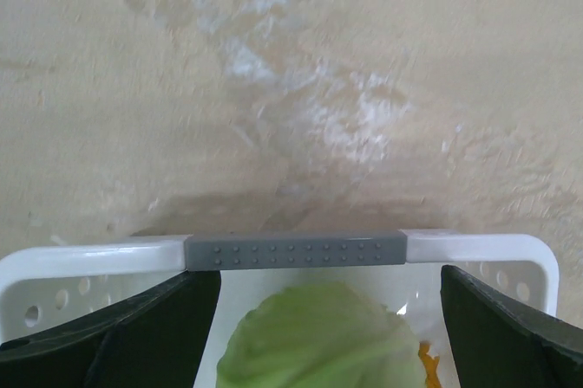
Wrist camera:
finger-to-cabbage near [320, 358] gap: 39 mm.
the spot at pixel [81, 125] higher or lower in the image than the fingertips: Higher.
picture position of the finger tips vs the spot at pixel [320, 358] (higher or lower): Higher.
